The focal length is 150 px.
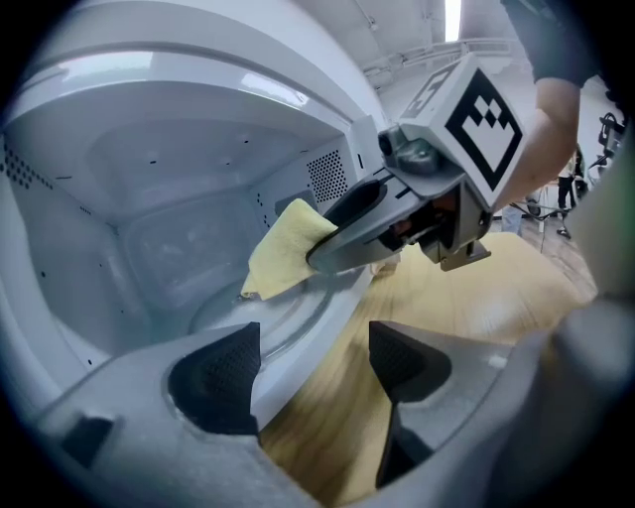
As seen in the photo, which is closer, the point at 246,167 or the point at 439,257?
the point at 439,257

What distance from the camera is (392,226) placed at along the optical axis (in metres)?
0.11

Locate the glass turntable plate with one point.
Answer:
[260, 310]

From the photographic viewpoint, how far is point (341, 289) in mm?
153

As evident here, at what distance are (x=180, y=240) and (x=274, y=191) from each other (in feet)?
0.69

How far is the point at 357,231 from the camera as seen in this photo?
11.7 centimetres

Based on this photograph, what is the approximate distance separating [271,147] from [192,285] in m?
0.29

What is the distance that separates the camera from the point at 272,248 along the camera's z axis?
14.4cm

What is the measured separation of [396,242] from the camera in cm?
11.4

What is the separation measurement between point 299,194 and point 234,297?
0.20m

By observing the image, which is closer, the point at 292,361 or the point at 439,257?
the point at 292,361

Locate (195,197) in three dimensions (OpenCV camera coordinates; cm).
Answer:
(-23.3, -10.1, 23.3)

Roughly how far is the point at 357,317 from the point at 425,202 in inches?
5.43

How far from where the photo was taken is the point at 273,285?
0.488 feet

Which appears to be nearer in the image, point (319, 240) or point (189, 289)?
point (319, 240)

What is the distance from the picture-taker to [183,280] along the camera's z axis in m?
0.23

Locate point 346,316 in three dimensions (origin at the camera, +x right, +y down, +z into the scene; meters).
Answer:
(0.030, 0.068, 0.145)

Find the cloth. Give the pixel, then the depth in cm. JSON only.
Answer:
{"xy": [286, 248], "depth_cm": 14.1}

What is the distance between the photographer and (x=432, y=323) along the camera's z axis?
0.13 metres
